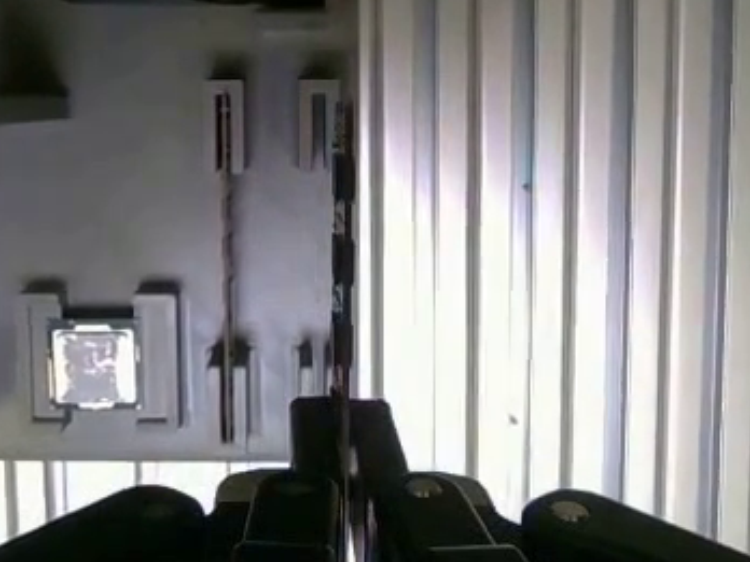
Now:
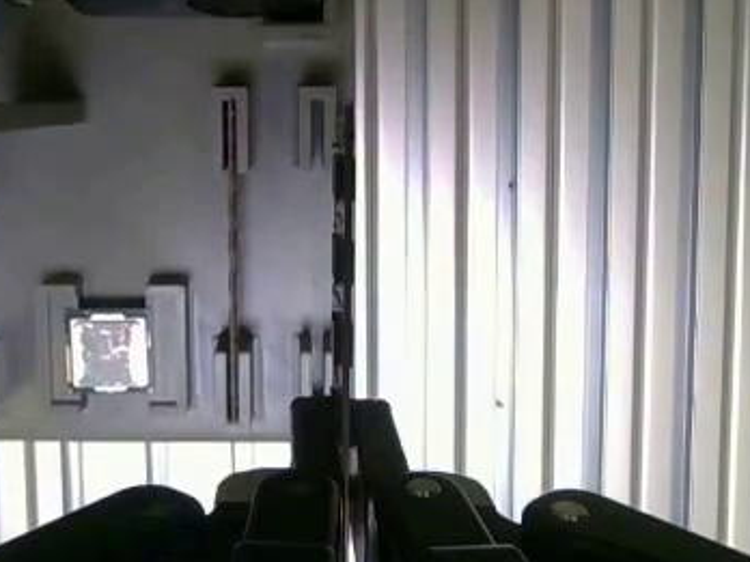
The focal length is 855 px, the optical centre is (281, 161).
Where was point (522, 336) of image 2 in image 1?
[538, 349]
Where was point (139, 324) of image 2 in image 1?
[126, 335]
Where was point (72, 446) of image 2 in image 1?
[55, 467]
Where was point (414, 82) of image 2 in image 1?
[423, 76]
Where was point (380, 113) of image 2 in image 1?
[386, 109]
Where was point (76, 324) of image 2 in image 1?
[59, 335]
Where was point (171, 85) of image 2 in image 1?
[161, 78]
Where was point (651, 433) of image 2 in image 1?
[677, 453]
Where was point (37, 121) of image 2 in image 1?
[13, 116]
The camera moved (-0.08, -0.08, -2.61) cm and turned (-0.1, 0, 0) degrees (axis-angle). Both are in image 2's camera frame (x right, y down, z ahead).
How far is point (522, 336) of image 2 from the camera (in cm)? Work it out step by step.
Match in image 1: (538, 349)
Lens distortion: small
Corrected for the turn = (538, 349) rotated by (0.1, 0, 0) degrees = (538, 347)
Shift in x = 538 − 522 = 16 px
Pixels from centre = 538 − 281 = 257 px
Depth = (focal length × move right − pixels from centre × move ahead) / shift = (855 × (-0.08) − 257 × (-2.61)) / 16 = (-68.4 − (-670.77)) / 16 = 602.37 / 16 = 37.6 cm
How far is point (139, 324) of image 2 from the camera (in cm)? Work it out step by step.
Match in image 1: (126, 335)
Lens distortion: small
Corrected for the turn = (126, 335) rotated by (0.1, 0, 0) degrees = (126, 333)
Shift in x = 126 − 139 = -13 px
Pixels from centre = 126 − 281 = -155 px
Depth = (focal length × move right − pixels from centre × move ahead) / shift = (855 × (-0.08) − (-155) × (-2.61)) / (-13) = (-68.4 − 404.55) / (-13) = -472.95 / (-13) = 36.4 cm
